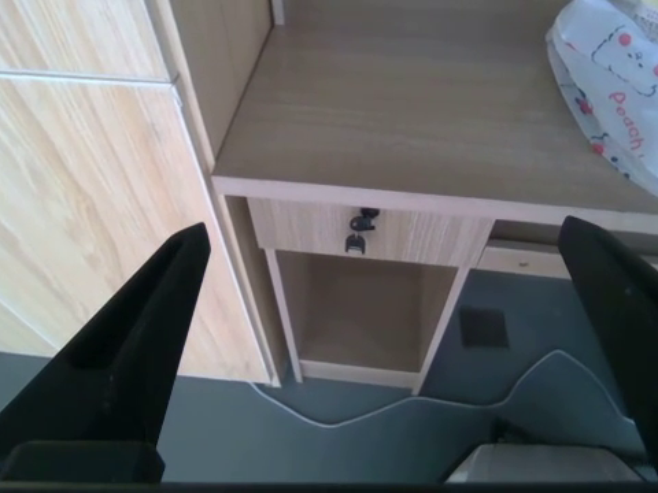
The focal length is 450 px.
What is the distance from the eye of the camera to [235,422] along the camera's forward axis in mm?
1101

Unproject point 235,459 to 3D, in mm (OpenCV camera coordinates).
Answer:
(-225, 511, 1046)

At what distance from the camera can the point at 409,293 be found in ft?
3.612

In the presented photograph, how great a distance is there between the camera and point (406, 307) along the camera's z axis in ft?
3.548

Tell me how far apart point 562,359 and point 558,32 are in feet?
2.932

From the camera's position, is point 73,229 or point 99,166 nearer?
point 99,166

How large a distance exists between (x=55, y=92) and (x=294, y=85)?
0.266 meters

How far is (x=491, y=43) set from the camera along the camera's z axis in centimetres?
62.0

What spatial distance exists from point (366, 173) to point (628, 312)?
1.311 feet

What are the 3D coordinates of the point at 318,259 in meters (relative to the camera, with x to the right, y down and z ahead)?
(-0.027, 0.036, 1.165)

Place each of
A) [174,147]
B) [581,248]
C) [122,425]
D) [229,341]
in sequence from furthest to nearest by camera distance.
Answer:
[229,341], [174,147], [581,248], [122,425]

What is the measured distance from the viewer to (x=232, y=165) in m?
0.494

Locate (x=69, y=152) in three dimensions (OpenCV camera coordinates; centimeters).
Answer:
(-28.6, -10.3, 48.9)

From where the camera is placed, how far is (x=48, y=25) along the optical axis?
37.8 cm

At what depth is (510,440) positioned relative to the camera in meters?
0.997

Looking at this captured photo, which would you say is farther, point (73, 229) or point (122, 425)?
point (73, 229)

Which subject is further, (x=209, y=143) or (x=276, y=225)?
(x=276, y=225)

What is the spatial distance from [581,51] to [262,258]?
514 millimetres

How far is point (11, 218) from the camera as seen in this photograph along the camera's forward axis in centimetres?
60.9

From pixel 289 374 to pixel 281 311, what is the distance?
1.327 ft

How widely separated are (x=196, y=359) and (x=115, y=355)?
95.9cm

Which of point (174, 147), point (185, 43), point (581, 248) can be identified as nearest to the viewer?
point (581, 248)

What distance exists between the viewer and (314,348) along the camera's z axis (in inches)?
40.54
